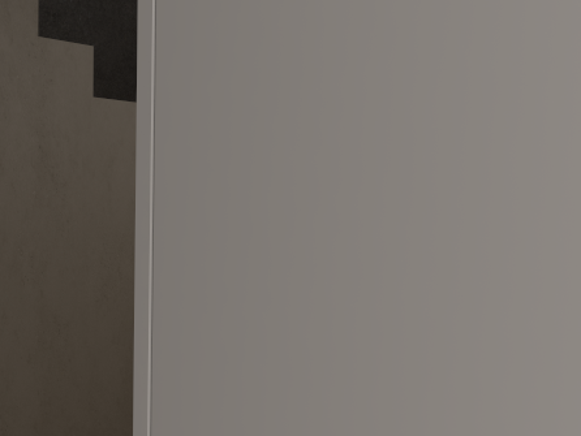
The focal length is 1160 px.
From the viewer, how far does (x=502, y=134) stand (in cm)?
81

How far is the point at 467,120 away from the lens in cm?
83

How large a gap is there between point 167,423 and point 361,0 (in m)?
0.39

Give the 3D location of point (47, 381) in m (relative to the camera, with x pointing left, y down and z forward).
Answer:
(0.84, 0.57, 4.10)

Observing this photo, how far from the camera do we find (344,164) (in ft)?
2.93

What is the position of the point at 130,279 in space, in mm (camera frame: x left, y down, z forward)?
(592, 231, 4411)

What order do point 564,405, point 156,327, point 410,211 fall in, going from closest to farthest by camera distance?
point 564,405 → point 410,211 → point 156,327

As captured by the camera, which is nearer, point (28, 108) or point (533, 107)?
point (533, 107)

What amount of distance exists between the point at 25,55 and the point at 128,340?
43.9 inches

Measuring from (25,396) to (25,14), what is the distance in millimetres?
1281

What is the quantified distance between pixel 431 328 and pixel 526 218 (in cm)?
11

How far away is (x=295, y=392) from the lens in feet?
3.02

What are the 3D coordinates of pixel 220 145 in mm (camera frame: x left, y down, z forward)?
(56, -60, 965)

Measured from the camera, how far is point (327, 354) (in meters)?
0.90

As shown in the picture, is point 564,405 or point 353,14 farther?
point 353,14

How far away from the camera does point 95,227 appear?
4.26 meters

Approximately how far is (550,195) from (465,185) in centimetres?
7

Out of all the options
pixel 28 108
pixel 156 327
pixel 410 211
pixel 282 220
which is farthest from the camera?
pixel 28 108

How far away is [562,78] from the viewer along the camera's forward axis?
0.78 meters

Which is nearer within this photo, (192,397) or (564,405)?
(564,405)

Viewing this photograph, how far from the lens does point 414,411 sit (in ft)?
2.80

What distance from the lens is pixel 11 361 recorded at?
13.0ft

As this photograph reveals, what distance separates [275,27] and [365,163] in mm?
138
